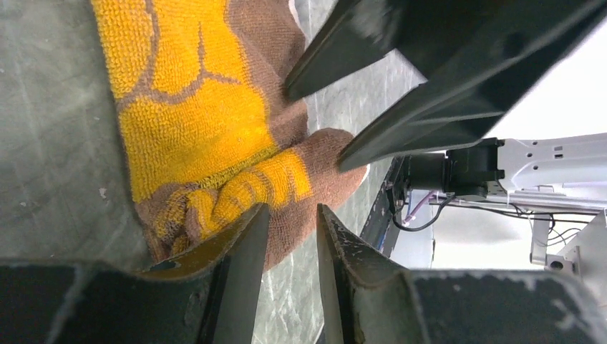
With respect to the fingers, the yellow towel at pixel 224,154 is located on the left.
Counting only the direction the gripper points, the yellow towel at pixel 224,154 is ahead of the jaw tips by 1.4 cm.
